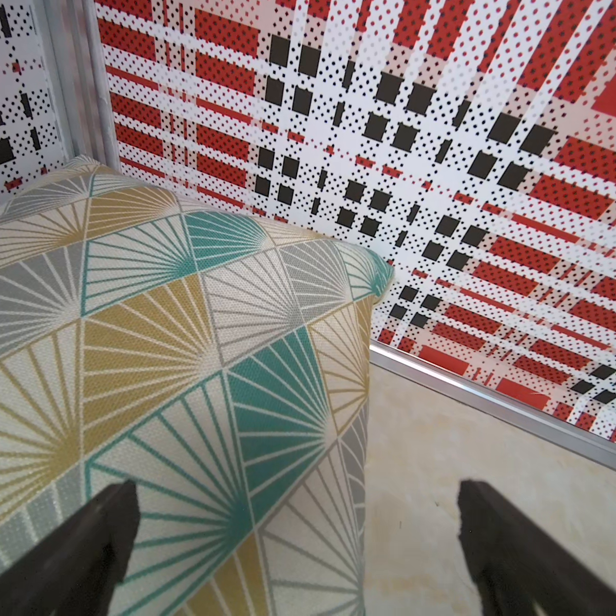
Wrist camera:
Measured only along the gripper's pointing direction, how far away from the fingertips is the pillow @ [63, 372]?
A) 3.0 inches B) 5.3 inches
A
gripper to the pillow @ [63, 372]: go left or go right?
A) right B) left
B
